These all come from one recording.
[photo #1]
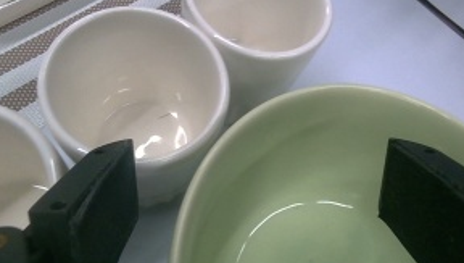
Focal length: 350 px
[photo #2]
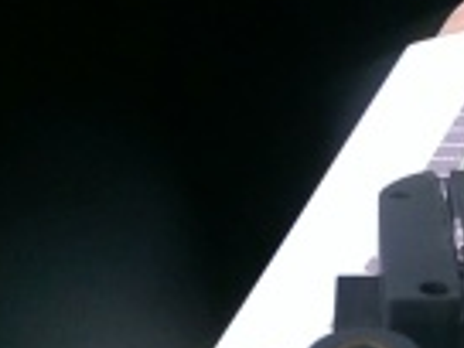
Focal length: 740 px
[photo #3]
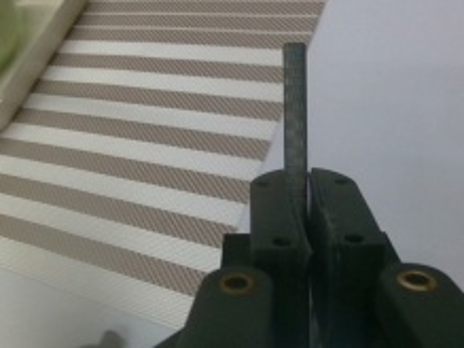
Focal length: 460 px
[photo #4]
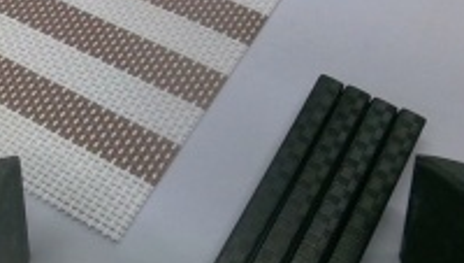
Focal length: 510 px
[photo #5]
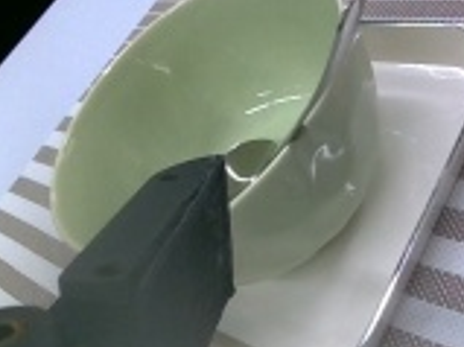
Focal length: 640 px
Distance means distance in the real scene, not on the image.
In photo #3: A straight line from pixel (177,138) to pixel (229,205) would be 5 centimetres long.
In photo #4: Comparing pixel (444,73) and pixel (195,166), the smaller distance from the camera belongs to pixel (195,166).
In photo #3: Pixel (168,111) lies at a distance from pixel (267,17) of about 8 centimetres.
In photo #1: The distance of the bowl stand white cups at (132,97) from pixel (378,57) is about 16 centimetres.
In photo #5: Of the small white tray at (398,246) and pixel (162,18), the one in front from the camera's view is the small white tray at (398,246).
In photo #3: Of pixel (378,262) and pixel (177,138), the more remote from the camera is pixel (177,138).
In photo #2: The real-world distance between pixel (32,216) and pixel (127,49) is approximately 33 centimetres.
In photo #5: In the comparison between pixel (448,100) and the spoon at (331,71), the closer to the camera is the spoon at (331,71).
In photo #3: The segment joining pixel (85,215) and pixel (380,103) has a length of 15 centimetres.
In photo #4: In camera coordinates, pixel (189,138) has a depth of 11 centimetres.
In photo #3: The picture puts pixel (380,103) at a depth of 21 centimetres.
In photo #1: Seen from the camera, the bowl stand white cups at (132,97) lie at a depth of 17 centimetres.
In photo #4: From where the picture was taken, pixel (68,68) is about 12 centimetres away.
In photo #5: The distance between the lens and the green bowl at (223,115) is 28 centimetres.
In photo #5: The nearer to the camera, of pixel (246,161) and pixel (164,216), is pixel (164,216).
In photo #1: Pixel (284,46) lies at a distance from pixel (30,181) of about 14 centimetres.
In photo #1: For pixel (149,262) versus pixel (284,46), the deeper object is pixel (284,46).
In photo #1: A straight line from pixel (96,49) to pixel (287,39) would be 10 centimetres long.
